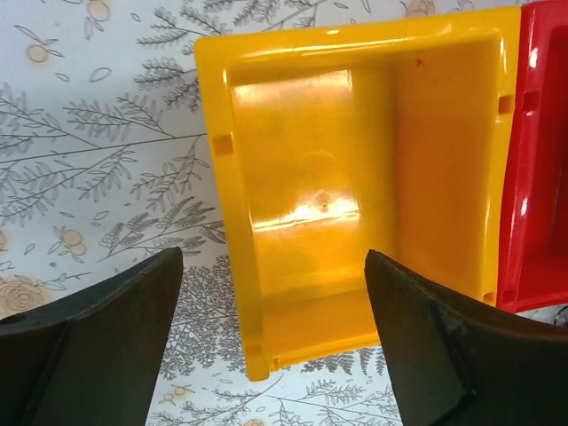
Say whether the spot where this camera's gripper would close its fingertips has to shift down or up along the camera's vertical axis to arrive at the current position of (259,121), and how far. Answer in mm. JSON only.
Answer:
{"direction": "up", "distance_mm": 71}

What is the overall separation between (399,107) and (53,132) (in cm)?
19.2

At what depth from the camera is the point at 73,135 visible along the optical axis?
0.18 m

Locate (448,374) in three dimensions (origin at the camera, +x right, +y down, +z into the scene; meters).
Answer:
(0.039, 0.036, 0.077)

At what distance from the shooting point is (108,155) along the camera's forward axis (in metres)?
0.19

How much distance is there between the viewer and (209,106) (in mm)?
127

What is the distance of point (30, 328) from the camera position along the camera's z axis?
2.46 inches

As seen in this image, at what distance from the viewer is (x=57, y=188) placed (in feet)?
0.63

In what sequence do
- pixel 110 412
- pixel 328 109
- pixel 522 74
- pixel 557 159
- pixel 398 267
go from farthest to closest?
pixel 557 159 > pixel 328 109 > pixel 522 74 > pixel 398 267 > pixel 110 412

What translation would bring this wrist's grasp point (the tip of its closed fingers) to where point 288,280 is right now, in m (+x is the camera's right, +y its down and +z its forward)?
(0.009, 0.024, 0.078)

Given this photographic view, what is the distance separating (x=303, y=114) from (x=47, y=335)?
0.17 metres

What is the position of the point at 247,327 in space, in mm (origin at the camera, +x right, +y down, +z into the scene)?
(-14, 54, 168)

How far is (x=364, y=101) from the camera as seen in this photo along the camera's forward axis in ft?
0.66

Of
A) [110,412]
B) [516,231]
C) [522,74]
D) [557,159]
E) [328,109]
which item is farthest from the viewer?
[557,159]

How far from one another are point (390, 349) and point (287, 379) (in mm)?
164

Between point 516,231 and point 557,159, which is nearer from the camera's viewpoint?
point 516,231

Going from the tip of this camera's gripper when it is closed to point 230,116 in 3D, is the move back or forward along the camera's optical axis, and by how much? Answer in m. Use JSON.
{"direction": "back", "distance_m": 0.020}

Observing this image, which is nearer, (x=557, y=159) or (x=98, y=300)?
(x=98, y=300)

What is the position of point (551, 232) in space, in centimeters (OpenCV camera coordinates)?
(20.1, 1.2, 25.1)

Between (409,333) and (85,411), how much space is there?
8.5 cm

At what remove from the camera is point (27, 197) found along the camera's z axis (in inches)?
7.46

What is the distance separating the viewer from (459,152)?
0.17 m

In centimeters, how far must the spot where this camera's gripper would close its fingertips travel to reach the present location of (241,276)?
1.8

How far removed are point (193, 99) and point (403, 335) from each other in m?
0.15

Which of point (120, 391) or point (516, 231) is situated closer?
point (120, 391)

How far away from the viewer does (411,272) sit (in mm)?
113

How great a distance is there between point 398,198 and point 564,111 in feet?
0.41
